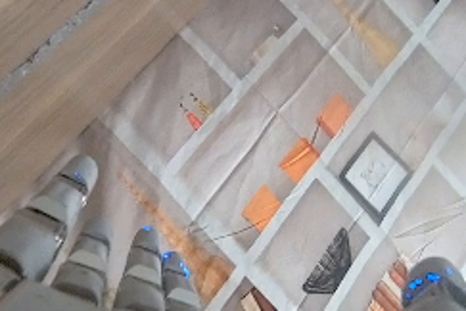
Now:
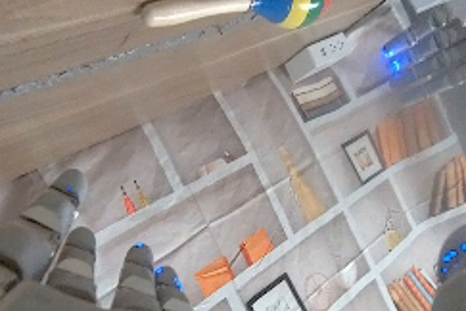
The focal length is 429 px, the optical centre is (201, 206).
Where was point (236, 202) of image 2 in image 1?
[300, 76]
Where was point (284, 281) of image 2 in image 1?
[373, 140]
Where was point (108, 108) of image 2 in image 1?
[142, 26]
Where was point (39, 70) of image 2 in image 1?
[64, 9]
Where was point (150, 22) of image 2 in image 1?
out of view
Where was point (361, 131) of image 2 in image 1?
out of view
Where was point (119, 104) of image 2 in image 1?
[152, 17]
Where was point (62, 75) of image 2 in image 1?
[88, 7]
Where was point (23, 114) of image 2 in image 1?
[65, 65]
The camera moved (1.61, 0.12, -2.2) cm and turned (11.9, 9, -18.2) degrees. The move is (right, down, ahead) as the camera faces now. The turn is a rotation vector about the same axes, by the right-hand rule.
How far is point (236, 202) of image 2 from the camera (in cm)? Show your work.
In image 1: (300, 76)
Lens distortion: small, but non-square pixels can throw off triangulation
Depth: about 72.9 cm
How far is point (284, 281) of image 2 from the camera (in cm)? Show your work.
In image 1: (373, 140)
Lens distortion: small, but non-square pixels can throw off triangulation
Depth: about 73.7 cm
